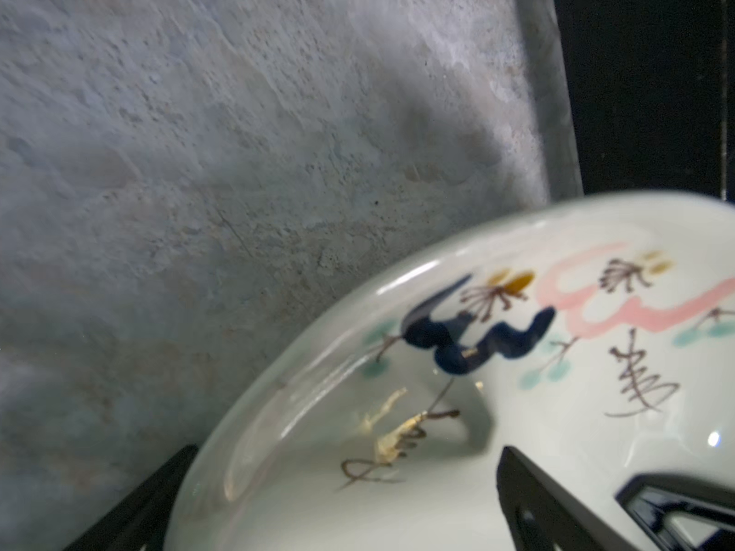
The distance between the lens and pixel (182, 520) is 78mm.
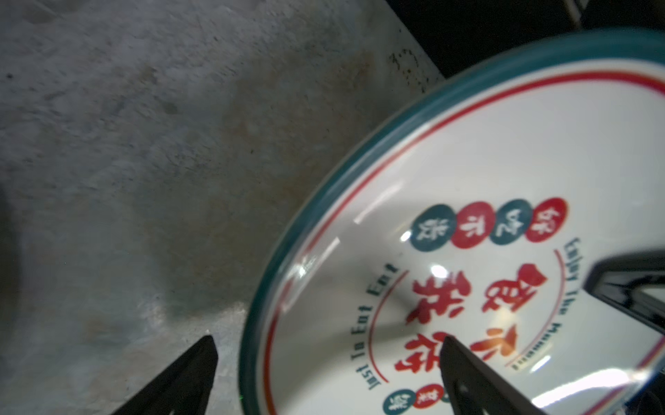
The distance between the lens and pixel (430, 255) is 84mm.
